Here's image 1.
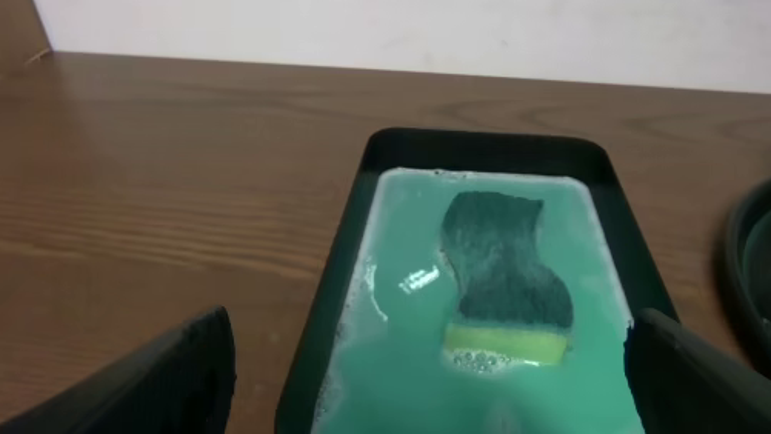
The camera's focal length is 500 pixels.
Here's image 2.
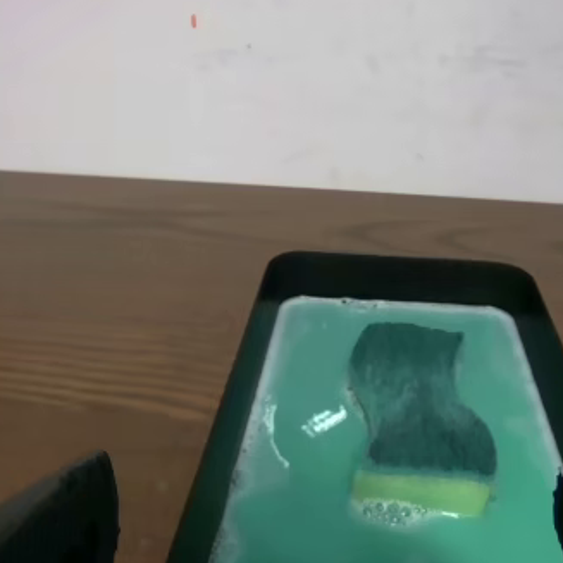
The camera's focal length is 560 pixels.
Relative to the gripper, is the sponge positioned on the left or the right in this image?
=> right
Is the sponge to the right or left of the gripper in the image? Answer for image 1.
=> right
